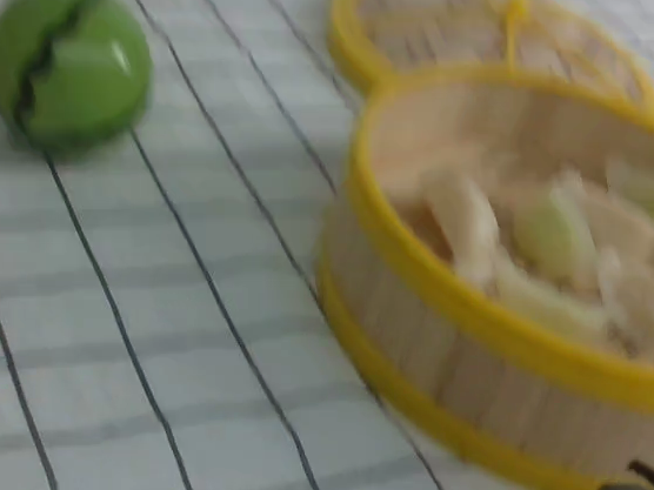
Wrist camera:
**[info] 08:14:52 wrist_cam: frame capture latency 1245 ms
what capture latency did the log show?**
1245 ms

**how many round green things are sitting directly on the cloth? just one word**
one

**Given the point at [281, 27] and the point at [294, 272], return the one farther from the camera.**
The point at [281, 27]

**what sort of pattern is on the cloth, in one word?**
striped

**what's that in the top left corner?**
it's a shiny round green object with a dark jagged line across it.

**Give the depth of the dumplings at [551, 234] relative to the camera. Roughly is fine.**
20 inches

